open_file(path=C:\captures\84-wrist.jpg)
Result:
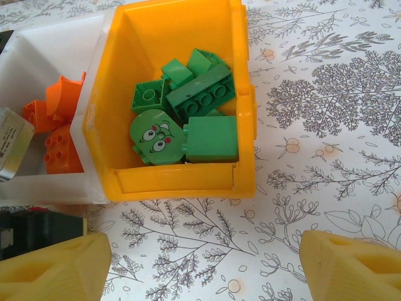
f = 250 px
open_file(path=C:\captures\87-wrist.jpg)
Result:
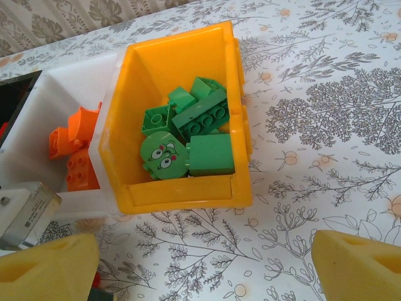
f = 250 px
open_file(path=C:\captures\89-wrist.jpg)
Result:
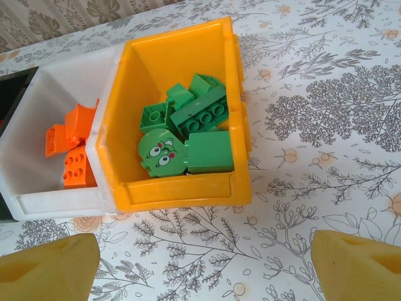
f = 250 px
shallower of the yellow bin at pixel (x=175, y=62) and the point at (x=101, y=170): the point at (x=101, y=170)
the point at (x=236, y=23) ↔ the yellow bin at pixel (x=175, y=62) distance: 0.154 meters
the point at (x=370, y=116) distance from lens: 0.233 meters
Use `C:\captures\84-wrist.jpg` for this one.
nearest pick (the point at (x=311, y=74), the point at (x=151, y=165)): the point at (x=151, y=165)
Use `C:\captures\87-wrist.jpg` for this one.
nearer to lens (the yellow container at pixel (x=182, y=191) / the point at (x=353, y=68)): the yellow container at pixel (x=182, y=191)
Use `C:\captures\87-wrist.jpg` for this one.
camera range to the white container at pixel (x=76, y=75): 0.299 meters
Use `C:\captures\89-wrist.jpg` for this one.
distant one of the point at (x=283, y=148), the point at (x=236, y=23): the point at (x=236, y=23)
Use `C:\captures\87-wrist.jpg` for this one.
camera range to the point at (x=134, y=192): 0.212 meters
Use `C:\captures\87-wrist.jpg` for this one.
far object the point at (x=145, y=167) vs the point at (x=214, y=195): the point at (x=145, y=167)
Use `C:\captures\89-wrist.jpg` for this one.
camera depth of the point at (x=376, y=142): 0.219 meters
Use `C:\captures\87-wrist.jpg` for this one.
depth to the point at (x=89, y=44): 0.476 meters
